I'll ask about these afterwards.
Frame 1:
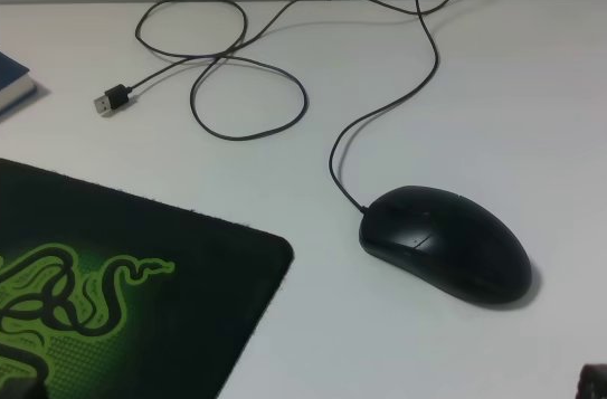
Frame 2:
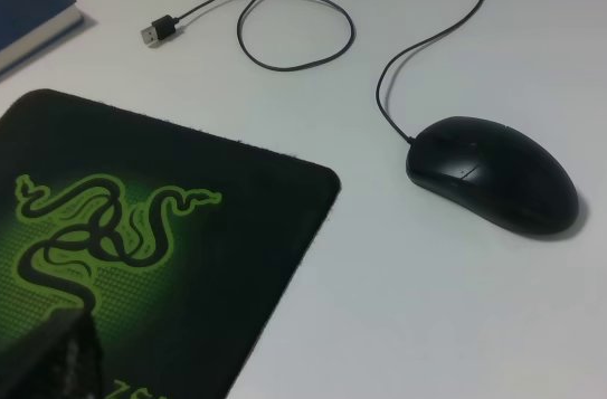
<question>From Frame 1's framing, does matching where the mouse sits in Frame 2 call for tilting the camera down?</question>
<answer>yes</answer>
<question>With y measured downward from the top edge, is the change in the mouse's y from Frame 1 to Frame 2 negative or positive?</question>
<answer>negative</answer>
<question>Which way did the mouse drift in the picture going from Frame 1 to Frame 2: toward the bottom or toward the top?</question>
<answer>toward the top</answer>
